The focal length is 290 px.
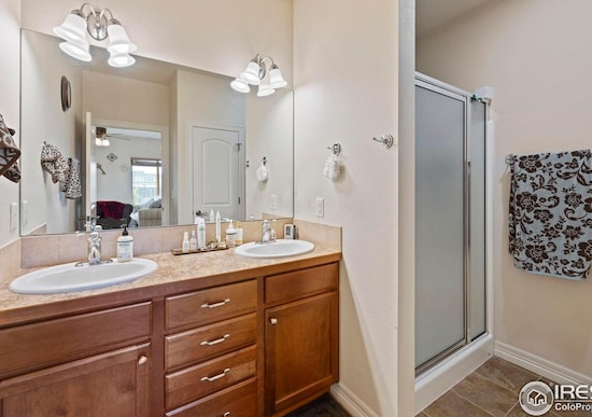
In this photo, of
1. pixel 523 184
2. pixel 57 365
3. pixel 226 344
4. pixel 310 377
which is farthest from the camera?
pixel 523 184

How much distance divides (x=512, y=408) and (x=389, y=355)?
894 mm

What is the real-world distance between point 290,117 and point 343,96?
1.89 feet

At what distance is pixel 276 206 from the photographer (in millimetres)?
2115

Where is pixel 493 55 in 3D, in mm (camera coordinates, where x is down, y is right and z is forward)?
(-1136, 1471, 2060)

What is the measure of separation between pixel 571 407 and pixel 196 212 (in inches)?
97.2

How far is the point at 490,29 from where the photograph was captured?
2.07m

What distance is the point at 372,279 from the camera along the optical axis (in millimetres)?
1476

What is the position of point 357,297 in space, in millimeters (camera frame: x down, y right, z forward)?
(492, 346, 1574)

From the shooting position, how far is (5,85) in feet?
4.01

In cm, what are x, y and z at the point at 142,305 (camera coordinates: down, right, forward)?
(37, -59, 113)

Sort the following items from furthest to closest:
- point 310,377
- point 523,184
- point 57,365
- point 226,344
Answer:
point 523,184 > point 310,377 > point 226,344 > point 57,365

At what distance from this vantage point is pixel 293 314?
1497mm

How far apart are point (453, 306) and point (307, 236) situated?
3.58 feet

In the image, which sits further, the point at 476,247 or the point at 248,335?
the point at 476,247

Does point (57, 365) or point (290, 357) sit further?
point (290, 357)

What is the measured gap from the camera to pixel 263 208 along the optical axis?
2089 mm

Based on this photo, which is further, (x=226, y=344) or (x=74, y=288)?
(x=226, y=344)

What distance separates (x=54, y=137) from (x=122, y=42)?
0.59m

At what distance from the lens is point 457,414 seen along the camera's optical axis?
1.57 metres

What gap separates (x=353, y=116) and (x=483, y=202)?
127 cm

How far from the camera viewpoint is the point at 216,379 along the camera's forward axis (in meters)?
1.29

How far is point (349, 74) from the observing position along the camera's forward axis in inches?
63.8
